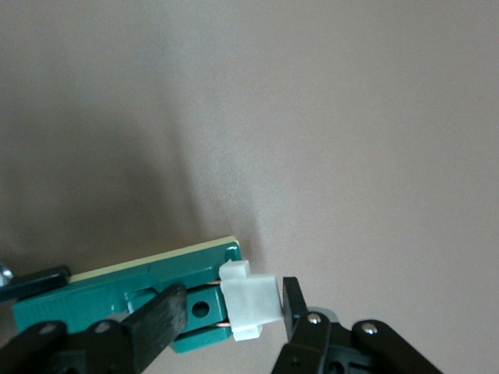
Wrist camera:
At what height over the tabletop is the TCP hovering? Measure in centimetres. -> I'd estimate 4.0 centimetres.
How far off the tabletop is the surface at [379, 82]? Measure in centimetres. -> Its height is 0.0 centimetres.
